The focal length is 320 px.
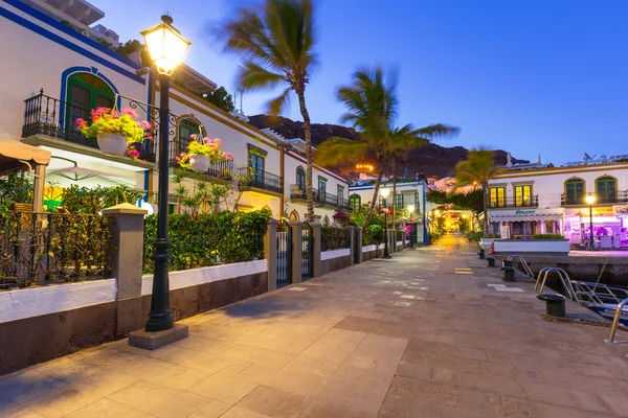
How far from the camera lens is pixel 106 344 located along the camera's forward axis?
13.3 feet

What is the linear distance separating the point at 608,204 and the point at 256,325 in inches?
1514

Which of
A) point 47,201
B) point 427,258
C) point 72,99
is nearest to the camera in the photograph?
point 47,201

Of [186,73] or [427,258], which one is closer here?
[186,73]

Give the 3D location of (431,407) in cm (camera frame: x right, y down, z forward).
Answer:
(98, 165, 265)

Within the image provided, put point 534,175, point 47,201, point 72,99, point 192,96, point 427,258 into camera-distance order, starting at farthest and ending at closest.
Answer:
1. point 534,175
2. point 427,258
3. point 192,96
4. point 72,99
5. point 47,201

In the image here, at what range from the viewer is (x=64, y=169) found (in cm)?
789

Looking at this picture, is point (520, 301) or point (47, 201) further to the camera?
point (47, 201)

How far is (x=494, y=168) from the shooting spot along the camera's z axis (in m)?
28.3

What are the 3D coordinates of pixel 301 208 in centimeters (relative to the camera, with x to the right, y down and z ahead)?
(-86, -4, 2281)

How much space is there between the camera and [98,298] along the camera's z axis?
157 inches

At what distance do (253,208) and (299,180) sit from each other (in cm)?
604

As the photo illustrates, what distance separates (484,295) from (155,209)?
10.4m

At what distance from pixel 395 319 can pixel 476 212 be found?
3793 centimetres

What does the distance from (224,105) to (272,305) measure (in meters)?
14.9

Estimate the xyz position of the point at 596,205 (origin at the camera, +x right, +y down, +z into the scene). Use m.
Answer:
(27.22, -0.35, 30.77)

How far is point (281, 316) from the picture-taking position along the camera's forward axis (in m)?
5.49

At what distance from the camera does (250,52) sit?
10.8m

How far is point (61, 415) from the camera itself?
2490 mm

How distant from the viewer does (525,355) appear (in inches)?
148

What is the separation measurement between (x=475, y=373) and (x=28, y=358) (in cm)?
467

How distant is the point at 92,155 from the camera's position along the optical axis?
980 centimetres
